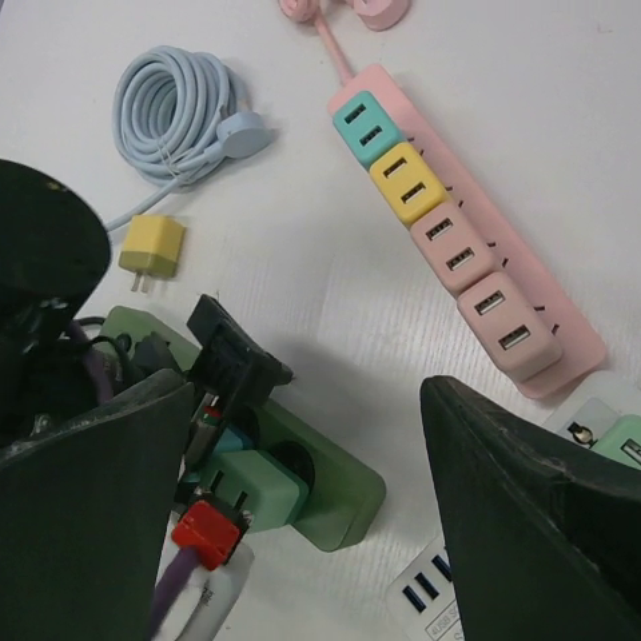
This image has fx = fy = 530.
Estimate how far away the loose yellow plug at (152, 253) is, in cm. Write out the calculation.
True size: about 4.5 cm
Edge pixels: (123, 246), (177, 260)
Apparent size = sqrt((177 - 123)^2 + (260 - 246)^2) = 56 px
Depth = focal length * true size / apparent size = 530 * 4.5 / 56 = 42.6 cm
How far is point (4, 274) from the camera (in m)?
0.149
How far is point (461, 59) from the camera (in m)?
0.337
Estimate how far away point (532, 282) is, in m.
0.258
